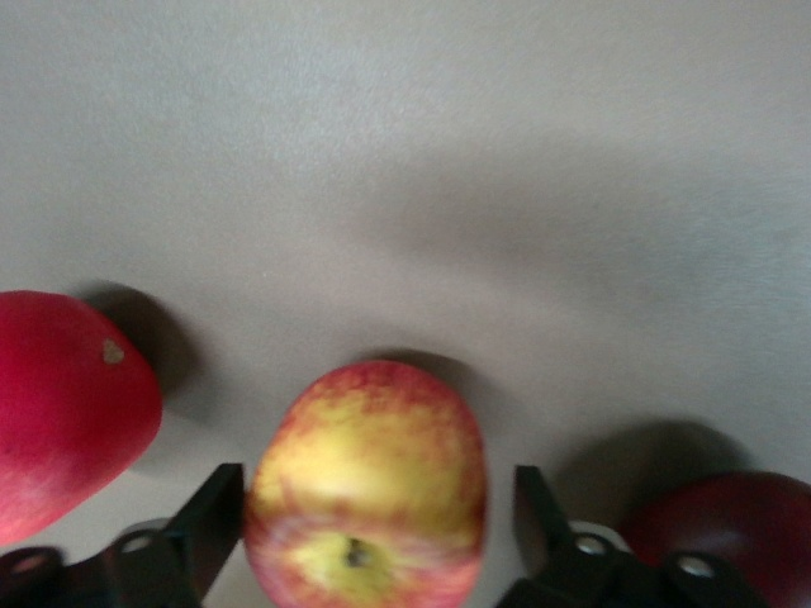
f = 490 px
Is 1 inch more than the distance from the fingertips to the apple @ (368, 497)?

no

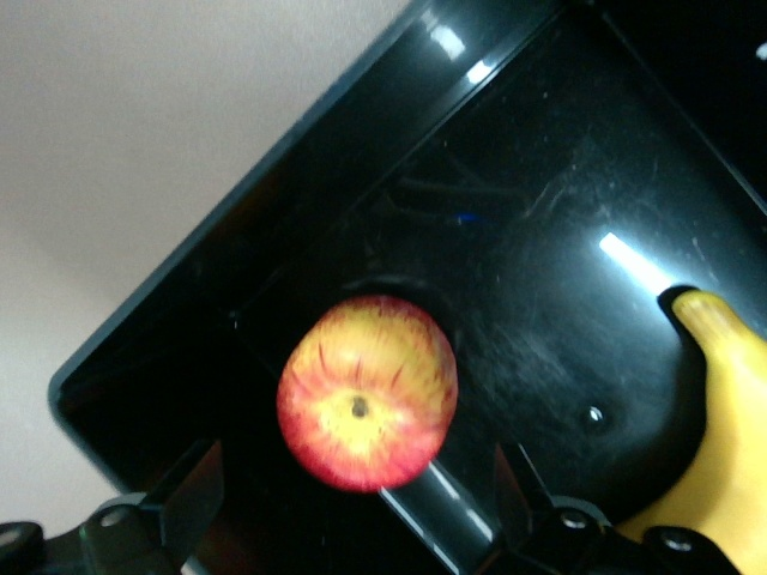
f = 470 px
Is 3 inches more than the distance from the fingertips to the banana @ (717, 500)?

no

